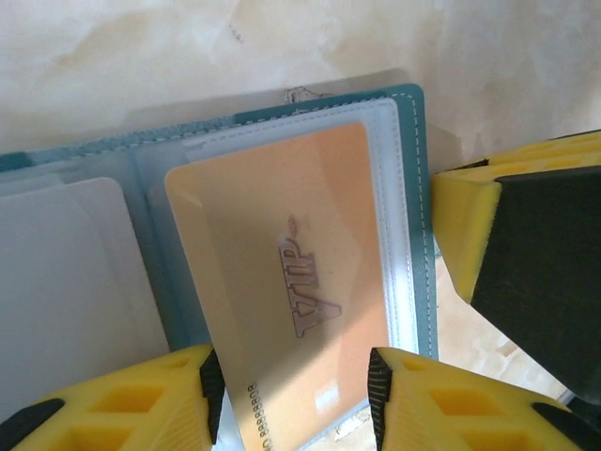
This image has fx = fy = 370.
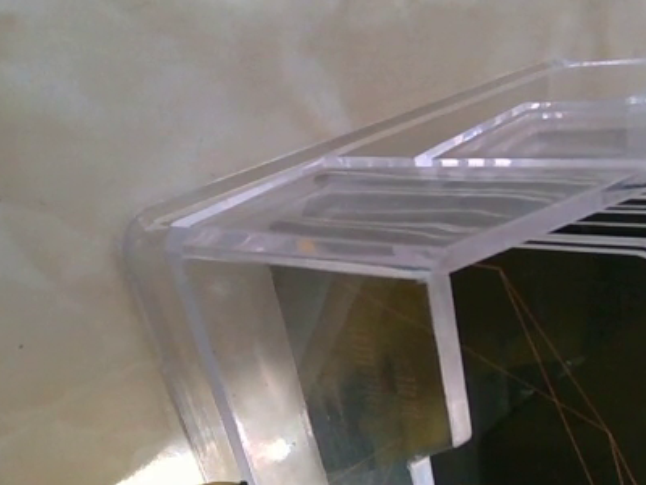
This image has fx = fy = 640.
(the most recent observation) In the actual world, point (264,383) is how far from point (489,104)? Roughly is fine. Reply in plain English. Point (489,104) lies at a distance from point (264,383) of about 69mm.
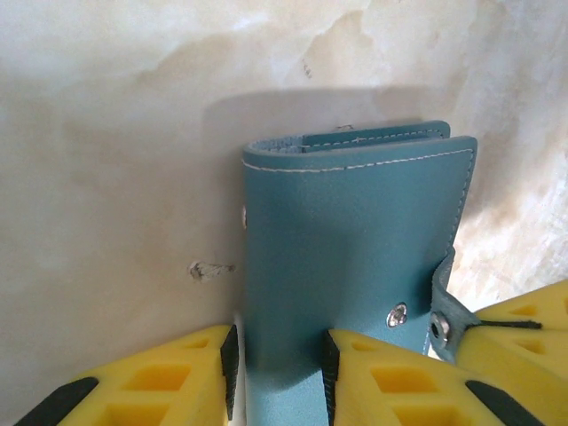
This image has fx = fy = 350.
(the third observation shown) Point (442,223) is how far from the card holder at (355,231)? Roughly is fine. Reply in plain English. The estimated distance from point (442,223) to the card holder at (355,231) is 34mm.
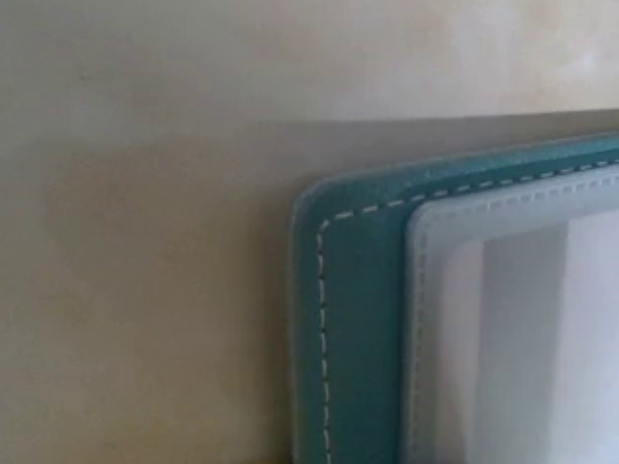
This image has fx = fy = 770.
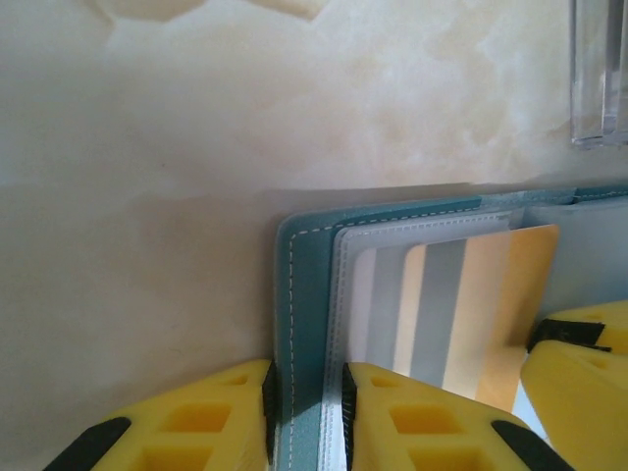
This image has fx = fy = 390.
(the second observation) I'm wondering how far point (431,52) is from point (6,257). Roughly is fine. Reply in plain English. Point (6,257) and point (431,52) sit about 77mm from each other.
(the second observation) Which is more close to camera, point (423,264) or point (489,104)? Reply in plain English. In the comparison between point (423,264) and point (489,104), the closer to the camera is point (423,264).
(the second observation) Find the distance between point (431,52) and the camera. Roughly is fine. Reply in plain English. Point (431,52) appears at a camera distance of 115mm.
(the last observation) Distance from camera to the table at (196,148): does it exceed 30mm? yes
